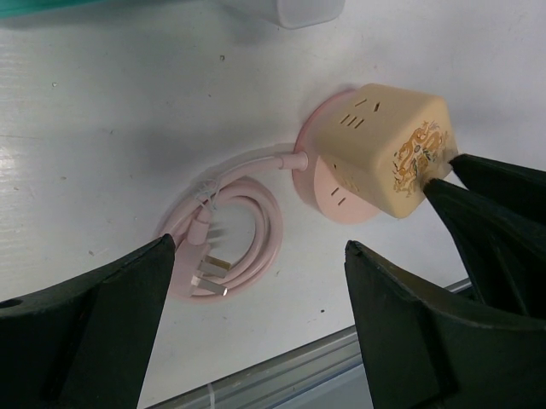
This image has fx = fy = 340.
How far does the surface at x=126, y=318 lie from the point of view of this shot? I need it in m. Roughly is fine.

roughly 0.10 m

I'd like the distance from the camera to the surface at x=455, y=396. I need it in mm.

roughly 66 mm

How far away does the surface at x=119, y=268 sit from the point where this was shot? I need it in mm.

roughly 103 mm

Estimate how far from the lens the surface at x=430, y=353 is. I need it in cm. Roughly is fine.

roughly 7 cm

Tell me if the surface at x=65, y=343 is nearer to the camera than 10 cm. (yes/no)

yes

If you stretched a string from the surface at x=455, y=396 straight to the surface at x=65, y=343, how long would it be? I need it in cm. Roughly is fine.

roughly 8 cm

